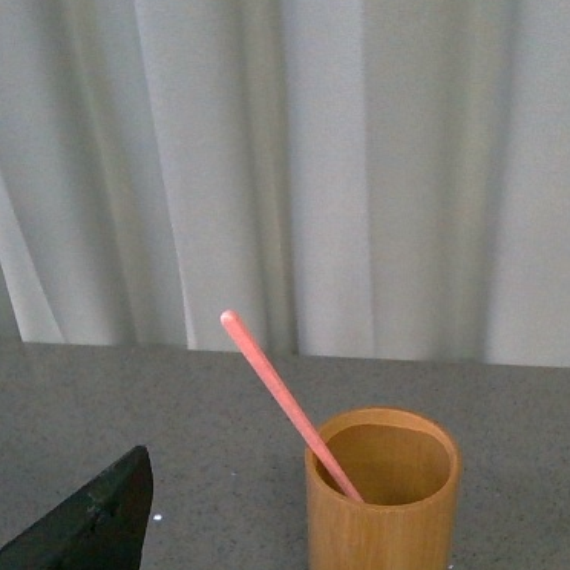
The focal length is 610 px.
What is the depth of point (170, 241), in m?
0.606
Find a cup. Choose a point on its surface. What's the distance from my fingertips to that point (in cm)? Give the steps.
Where the fingertips would meet: pixel (389, 465), depth ≈ 10.0 cm
Cup: pixel (379, 550), depth ≈ 30.2 cm
Ahead = object depth − fingertip depth = 30.2 − 10.0 = 20.2 cm
Right of the fingertips ≈ 1.1 cm
Down from the fingertips ≈ 8.8 cm
Distance = √(ahead² + right² + down²) = √(20.2² + 1.1² + 8.8²) = 22.1 cm
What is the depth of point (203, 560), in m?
0.423
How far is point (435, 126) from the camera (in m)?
0.529
